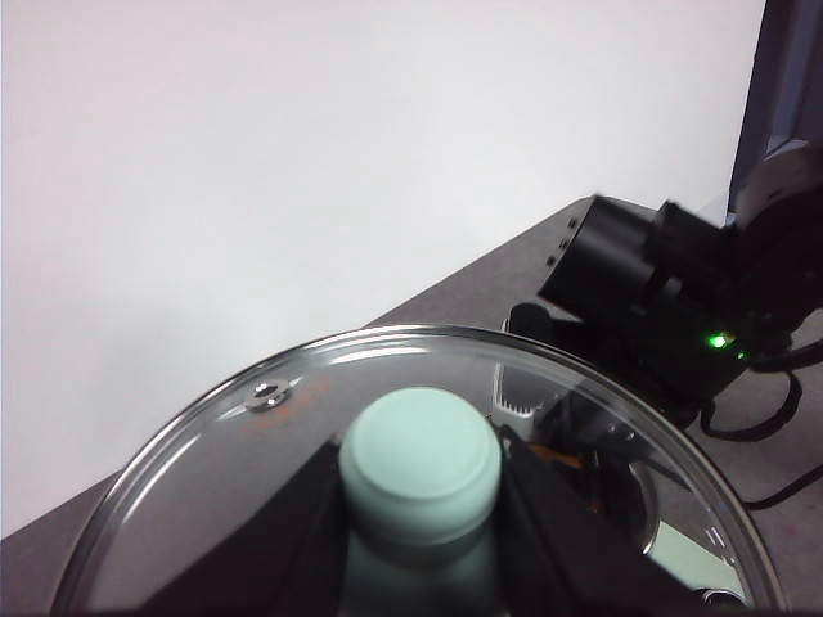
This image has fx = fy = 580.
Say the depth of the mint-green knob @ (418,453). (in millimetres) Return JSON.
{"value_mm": 102}
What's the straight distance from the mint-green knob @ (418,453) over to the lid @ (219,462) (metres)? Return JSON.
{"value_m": 0.075}
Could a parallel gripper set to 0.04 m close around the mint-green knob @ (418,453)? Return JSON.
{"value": true}
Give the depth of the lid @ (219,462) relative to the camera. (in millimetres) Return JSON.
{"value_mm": 154}
